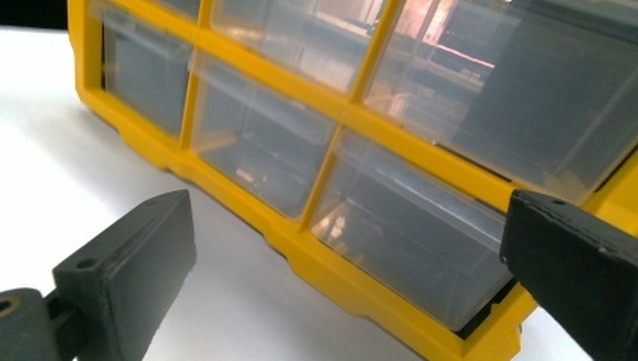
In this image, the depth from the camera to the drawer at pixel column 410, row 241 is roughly 187 millimetres.
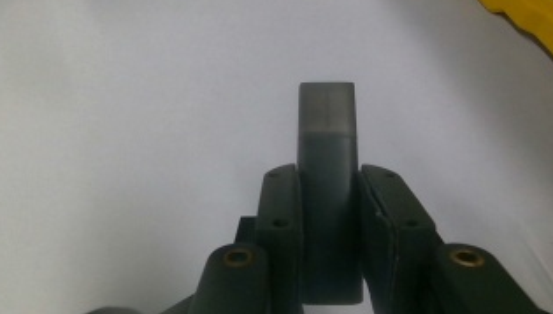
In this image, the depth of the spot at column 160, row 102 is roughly 226 millimetres.
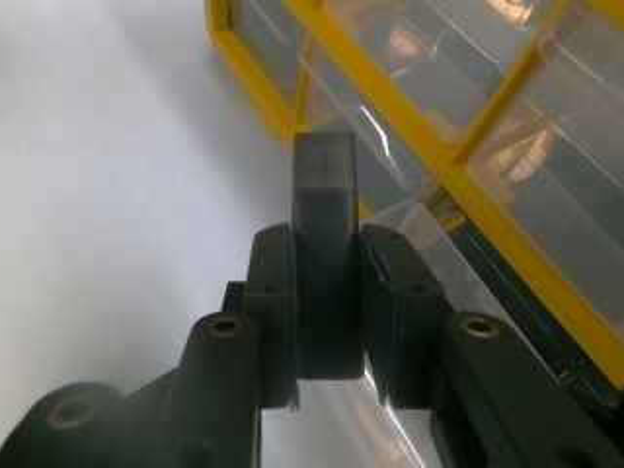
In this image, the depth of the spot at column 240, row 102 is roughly 353 millimetres.
